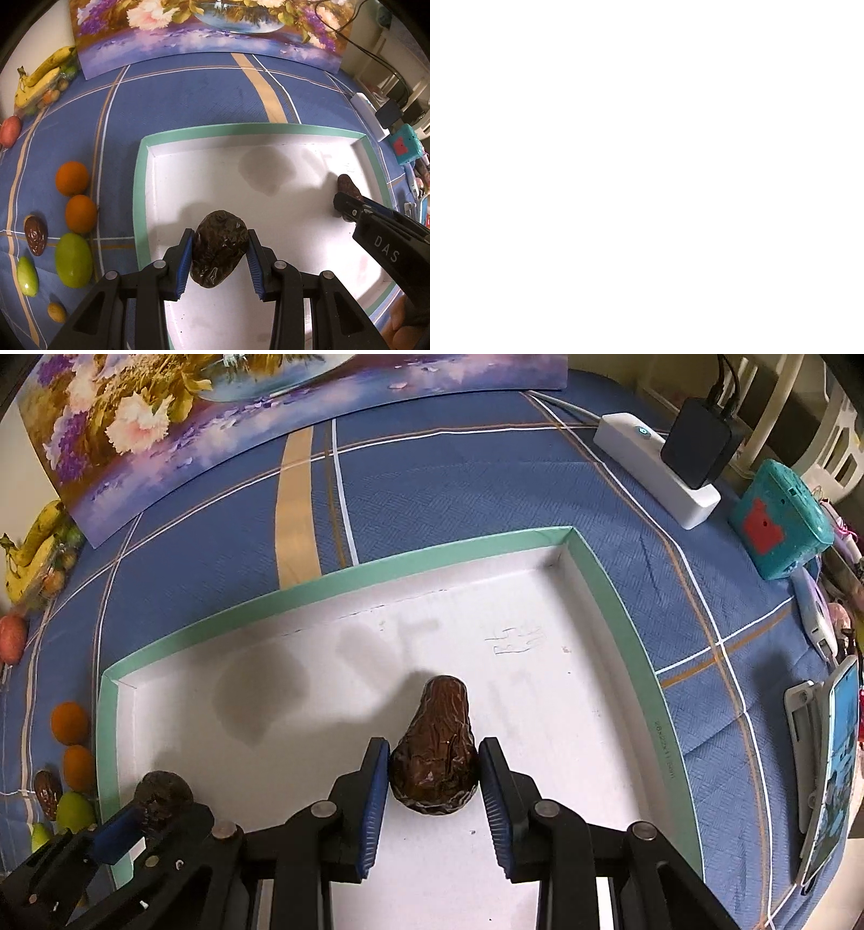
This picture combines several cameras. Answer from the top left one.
- More than 20 cm between the camera and the spot at pixel (263, 324)?
= No
- In this image, which is closer: the round wrinkled dark brown fruit near (218, 252) or the spot at pixel (236, 92)?
= round wrinkled dark brown fruit near (218, 252)
- Distance between the spot at pixel (311, 236) and the spot at pixel (340, 105) please
Measure in centimetres. Leave out the unit.
= 25.5
- Nearer to camera: the spot at pixel (340, 105), or the spot at pixel (311, 236)?
= spot at pixel (311, 236)
- Judging from the image, how far is the spot at pixel (102, 104) from the round wrinkled dark brown fruit near (218, 252) in centimetres? Leave out the unit.
= 23.6
- Which object lies further away from the lens, the spot at pixel (324, 311) or the spot at pixel (102, 104)?
= spot at pixel (102, 104)
- How far does the spot at pixel (236, 156) lie from the point of view of this shot in centimetres? Leave out the unit.
= 15.5
- Let me check the distance from the spot at pixel (263, 324) to the spot at pixel (236, 92). Measure in centimetres. Leave out the unit.
= 25.5
